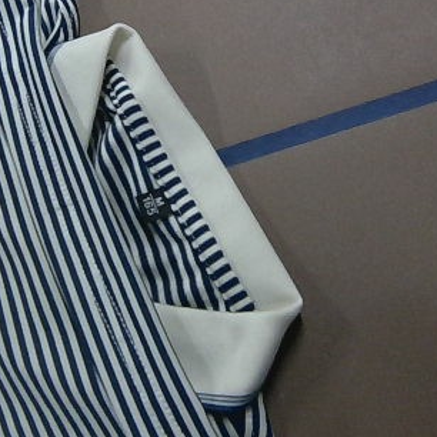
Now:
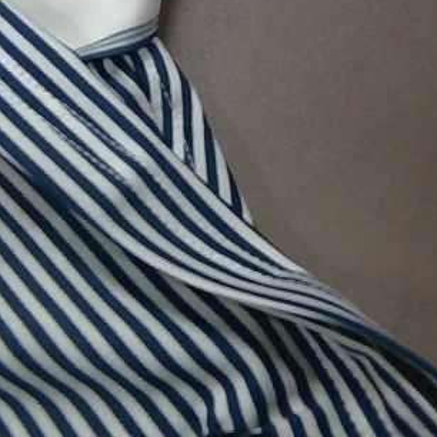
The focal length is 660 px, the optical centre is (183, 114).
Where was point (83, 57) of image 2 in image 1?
[206, 406]
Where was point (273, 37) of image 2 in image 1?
[341, 422]
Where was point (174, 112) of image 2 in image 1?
out of view
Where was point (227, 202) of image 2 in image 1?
out of view
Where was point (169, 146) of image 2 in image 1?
out of view
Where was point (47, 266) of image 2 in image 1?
out of view
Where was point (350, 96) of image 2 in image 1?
out of view
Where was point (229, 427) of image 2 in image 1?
out of view
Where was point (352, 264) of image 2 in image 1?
out of view
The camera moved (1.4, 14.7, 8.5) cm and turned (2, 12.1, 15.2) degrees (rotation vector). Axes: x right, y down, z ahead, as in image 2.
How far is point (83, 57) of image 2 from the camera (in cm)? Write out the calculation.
Same point in image 1: (206, 406)
Lens distortion: small
Without the rotation = (206, 406) rotated by (-2, -12.1, -15.2) degrees = (147, 437)
Shift in y = 437 - 57 = 380 px
Pixels from centre = 437 - 114 = 323 px
Depth = (focal length * move down - pixels from centre * move ahead) / shift = (660 * 14.7 - 323 * 8.5) / 380 = (9702 - 2745.5) / 380 = 6956.5 / 380 = 18.3 cm
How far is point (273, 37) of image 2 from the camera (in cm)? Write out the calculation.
Same point in image 1: (341, 422)
Lens distortion: small
Without the rotation = (341, 422) rotated by (-2, -12.1, -15.2) degrees = (277, 404)
Shift in y = 404 - 37 = 367 px
Pixels from centre = 404 - 114 = 290 px
Depth = (focal length * move down - pixels from centre * move ahead) / shift = (660 * 14.7 - 290 * 8.5) / 367 = (9702 - 2465) / 367 = 7237 / 367 = 19.7 cm
